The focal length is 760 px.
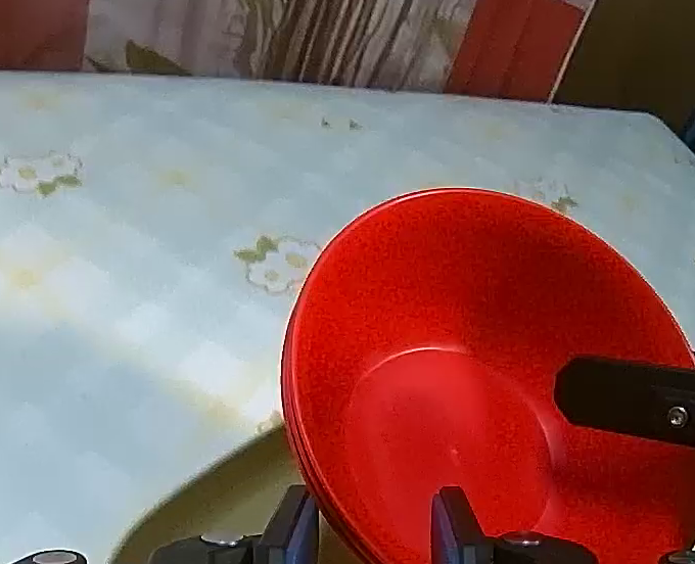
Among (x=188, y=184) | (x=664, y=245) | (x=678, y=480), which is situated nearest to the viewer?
(x=678, y=480)

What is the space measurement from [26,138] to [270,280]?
6.19 inches

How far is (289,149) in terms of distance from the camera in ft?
1.402

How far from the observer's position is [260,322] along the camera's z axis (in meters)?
0.322

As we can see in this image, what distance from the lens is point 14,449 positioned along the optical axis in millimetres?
245

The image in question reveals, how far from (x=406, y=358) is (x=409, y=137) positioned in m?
0.282

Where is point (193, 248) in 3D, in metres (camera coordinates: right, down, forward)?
(-0.070, -0.015, 0.344)

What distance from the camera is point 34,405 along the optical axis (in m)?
0.261

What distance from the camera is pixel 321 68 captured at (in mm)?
565

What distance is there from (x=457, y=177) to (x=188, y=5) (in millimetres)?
225

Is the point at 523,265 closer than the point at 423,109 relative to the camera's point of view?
Yes

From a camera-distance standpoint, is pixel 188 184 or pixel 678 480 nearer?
pixel 678 480

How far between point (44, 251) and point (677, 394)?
259 mm

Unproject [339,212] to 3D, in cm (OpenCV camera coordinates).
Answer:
(-0.4, -3.6, 39.4)

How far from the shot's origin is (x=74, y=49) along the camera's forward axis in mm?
504

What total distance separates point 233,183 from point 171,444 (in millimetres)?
164

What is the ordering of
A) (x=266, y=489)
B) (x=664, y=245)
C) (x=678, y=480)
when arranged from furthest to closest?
1. (x=664, y=245)
2. (x=266, y=489)
3. (x=678, y=480)

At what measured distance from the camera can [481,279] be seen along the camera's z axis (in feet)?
0.722

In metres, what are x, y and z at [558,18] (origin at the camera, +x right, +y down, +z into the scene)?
(0.167, -0.212, 0.573)

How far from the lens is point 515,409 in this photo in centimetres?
22.1

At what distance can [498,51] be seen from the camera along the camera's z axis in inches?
22.80

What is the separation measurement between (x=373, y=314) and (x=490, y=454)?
2.04 inches

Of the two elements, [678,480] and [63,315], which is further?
[63,315]
